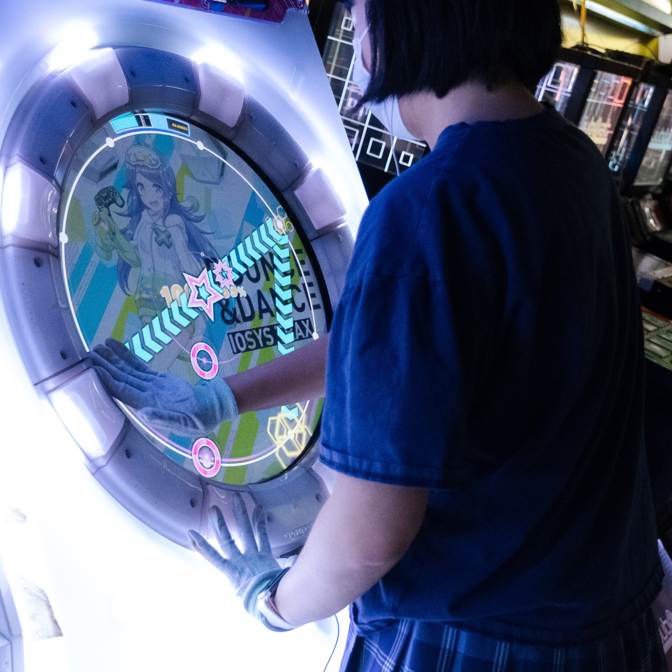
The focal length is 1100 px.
longest dimension the navy blue t-shirt
Roughly is fine.
Answer: 570 mm
